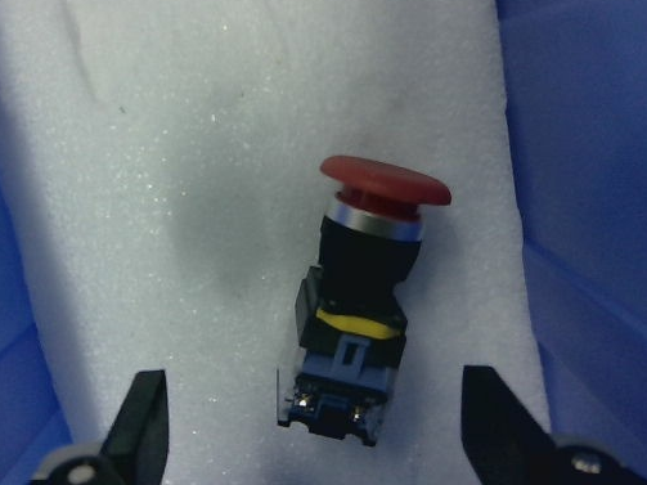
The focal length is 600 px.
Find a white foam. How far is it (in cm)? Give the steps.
Location: (192, 35)
Opposite edges: (13, 216), (507, 154)
Span in the image = sqrt((507 - 13)**2 + (216 - 154)**2) = 498 px
Actual span ~ 17.4 cm
Distance = focal length * actual span / span in the image = 600 * 17.4 / 498 = 21.0 cm
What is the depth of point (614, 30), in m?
0.131
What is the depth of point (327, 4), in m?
0.196
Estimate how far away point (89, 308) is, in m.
0.221
